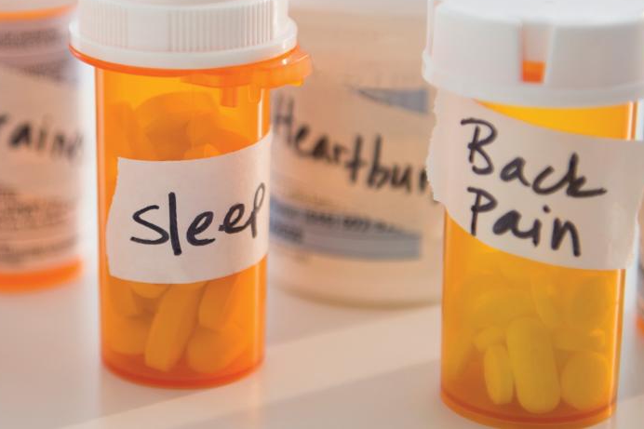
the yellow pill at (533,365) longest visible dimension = 1.7 cm
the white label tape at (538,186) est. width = 2.3 cm
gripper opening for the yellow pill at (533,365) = 0.8 cm
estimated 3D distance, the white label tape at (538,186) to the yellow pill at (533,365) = 3.3 cm
